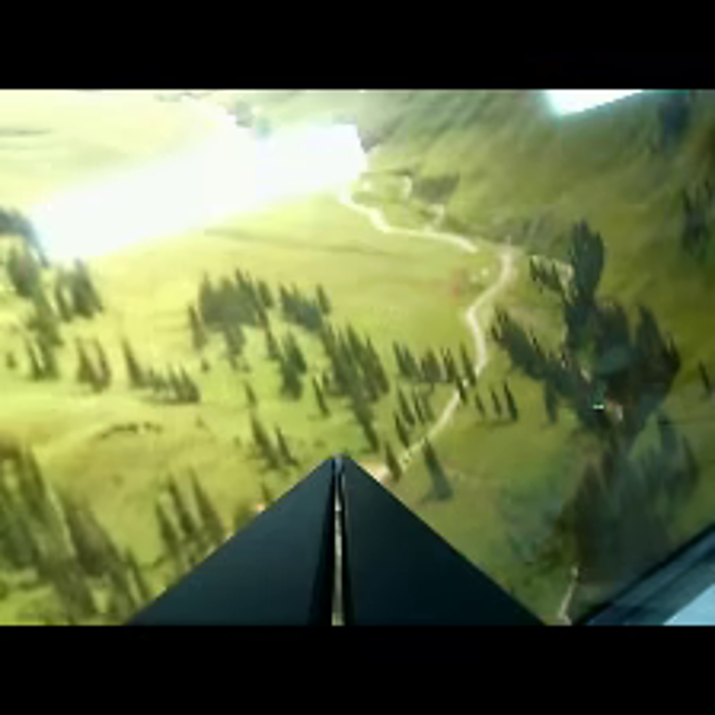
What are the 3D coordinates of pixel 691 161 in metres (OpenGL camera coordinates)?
(0.273, 0.160, -0.585)

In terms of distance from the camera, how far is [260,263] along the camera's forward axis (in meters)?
0.440

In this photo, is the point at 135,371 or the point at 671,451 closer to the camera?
the point at 135,371

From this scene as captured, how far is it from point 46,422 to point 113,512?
0.192 ft

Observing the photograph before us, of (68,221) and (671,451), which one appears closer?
(68,221)

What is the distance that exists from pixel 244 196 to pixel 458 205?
5.71 inches

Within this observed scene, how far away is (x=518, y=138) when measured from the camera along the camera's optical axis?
1.699 feet

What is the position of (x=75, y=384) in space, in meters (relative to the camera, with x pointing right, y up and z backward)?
(-0.134, -0.008, -0.397)

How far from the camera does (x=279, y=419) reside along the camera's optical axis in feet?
1.457

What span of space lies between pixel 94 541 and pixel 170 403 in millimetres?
82

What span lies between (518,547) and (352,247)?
23.0cm

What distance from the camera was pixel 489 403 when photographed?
506 mm

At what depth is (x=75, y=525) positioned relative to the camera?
0.396 m

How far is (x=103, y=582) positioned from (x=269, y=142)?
260mm

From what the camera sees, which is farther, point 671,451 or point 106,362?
point 671,451

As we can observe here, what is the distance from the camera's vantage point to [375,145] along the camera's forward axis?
472mm

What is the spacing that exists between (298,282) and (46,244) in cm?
14.0

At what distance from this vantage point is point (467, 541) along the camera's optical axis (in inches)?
19.64

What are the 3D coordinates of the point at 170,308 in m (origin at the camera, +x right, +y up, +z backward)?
(-0.089, 0.034, -0.418)

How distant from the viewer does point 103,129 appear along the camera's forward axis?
40.4 centimetres

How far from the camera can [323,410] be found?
1.496 ft
